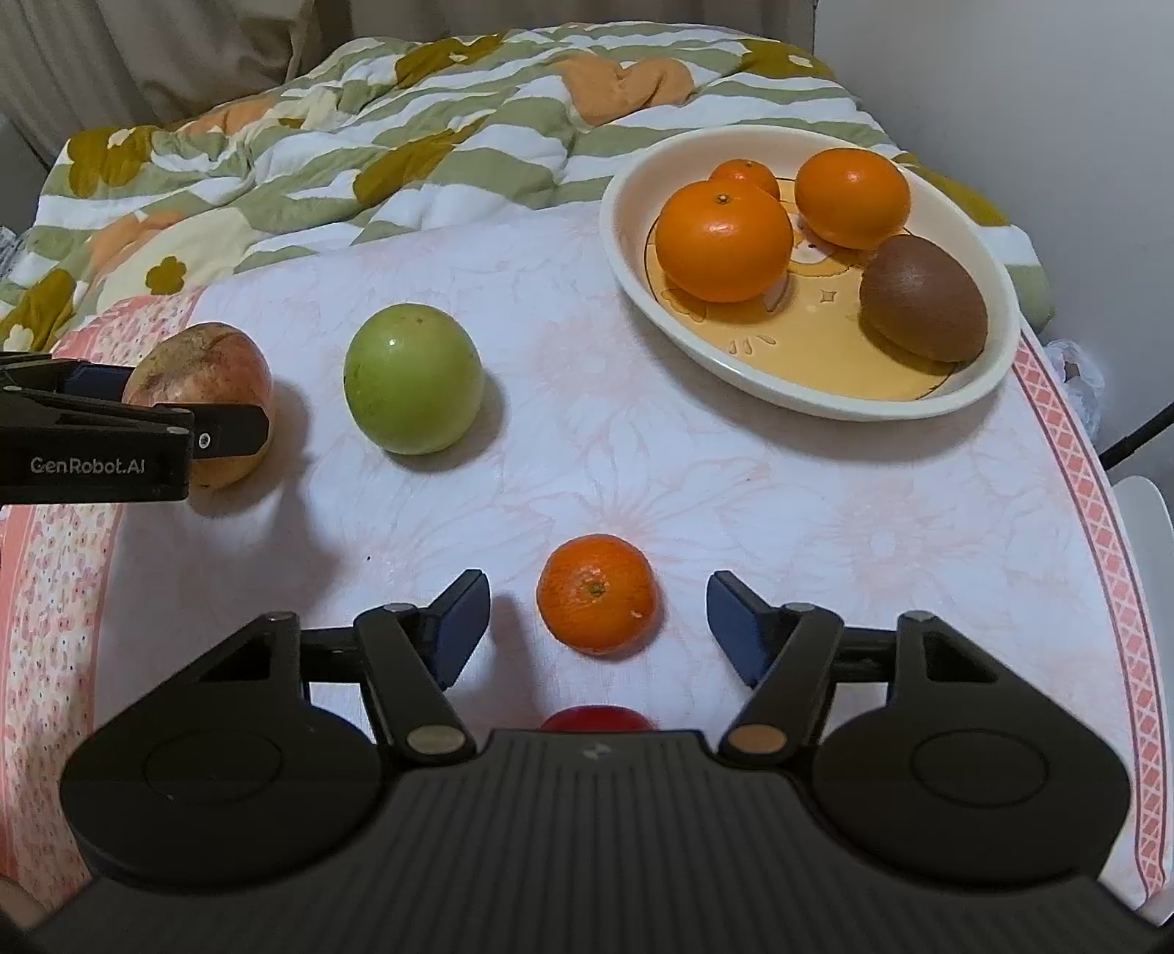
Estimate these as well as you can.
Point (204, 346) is 57 mm above the work surface.
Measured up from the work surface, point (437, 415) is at 27 mm.
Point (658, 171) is 26 mm above the work surface.
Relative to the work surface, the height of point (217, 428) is 55 mm.
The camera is 177 mm above the work surface.
